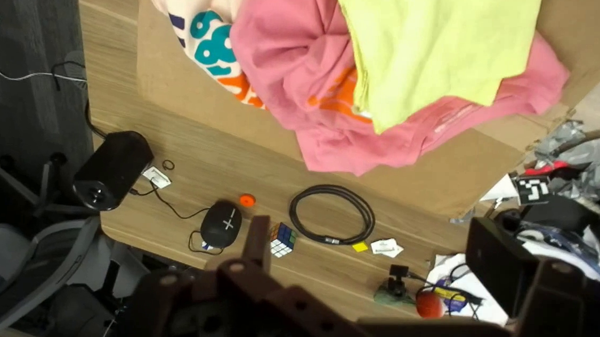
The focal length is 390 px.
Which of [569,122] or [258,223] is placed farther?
[569,122]

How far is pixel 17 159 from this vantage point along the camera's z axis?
2.27 meters

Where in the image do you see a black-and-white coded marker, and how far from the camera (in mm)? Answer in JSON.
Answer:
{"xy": [533, 190], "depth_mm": 789}

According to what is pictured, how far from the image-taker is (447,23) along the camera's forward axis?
1.053ft

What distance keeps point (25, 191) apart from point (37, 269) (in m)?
0.80

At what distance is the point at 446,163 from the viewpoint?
1.574 feet

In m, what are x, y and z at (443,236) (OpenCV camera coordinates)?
(0.350, 0.167, 0.955)

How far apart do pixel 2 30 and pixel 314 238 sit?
1.67 meters

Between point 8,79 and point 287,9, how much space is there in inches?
82.30

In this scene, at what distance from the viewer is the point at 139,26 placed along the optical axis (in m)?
0.44

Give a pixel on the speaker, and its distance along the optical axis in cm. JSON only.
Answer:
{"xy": [219, 226], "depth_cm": 96.1}

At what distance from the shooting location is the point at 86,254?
1.64 metres

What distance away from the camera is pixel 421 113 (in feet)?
1.37

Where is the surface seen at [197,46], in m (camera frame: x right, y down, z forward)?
(-0.092, -0.110, 0.352)

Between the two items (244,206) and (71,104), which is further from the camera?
(71,104)

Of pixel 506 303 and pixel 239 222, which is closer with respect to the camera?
pixel 506 303

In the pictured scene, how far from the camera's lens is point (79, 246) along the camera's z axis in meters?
1.64

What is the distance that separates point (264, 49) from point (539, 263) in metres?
0.27

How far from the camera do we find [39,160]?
2.24m
